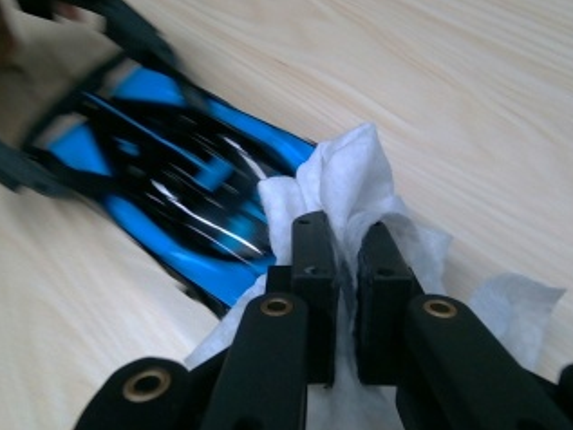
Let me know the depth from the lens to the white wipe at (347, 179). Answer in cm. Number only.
8.6
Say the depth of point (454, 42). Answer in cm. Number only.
17.9
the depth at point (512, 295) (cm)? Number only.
9.4
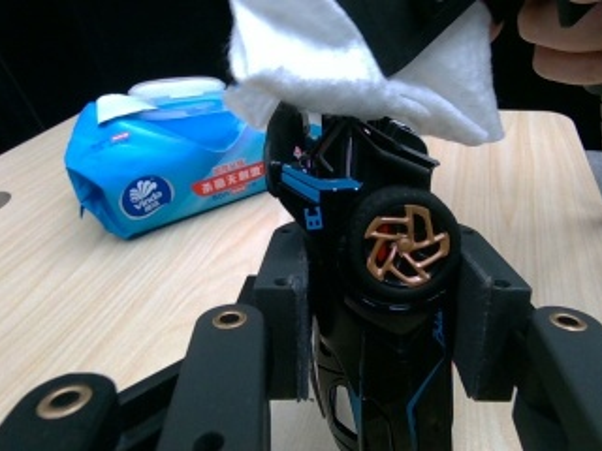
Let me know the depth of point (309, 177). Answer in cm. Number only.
8.4
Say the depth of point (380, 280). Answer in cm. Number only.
7.9
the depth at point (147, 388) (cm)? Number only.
6.6
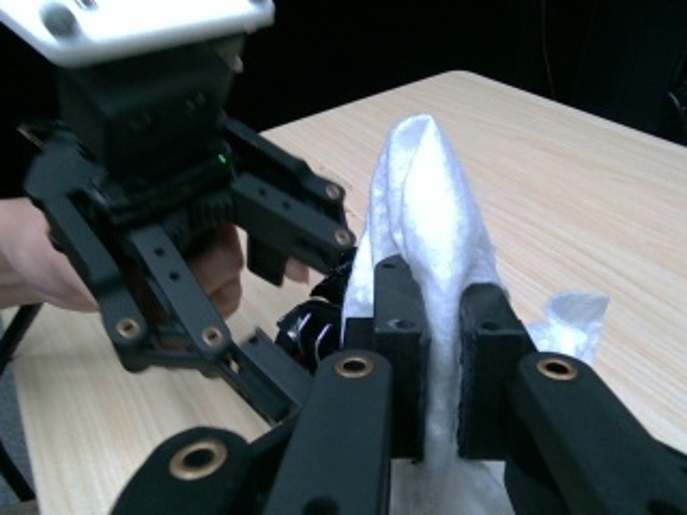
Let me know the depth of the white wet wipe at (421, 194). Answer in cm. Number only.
9.4
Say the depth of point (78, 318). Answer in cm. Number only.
34.1
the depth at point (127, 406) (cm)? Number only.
28.1
